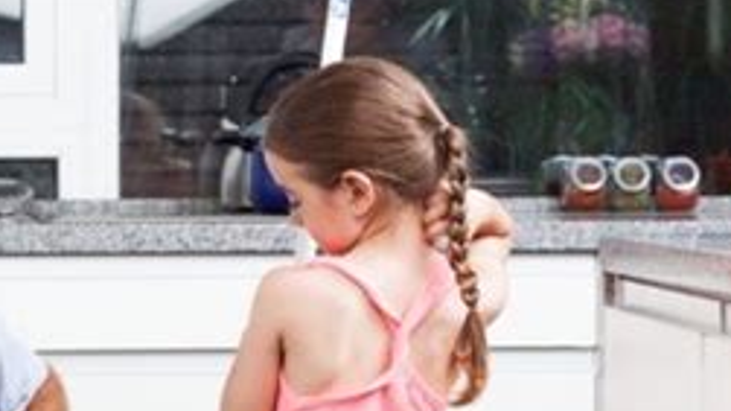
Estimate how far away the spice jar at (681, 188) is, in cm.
455.1
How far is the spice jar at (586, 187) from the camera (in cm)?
455.9
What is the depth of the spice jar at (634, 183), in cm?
454.7
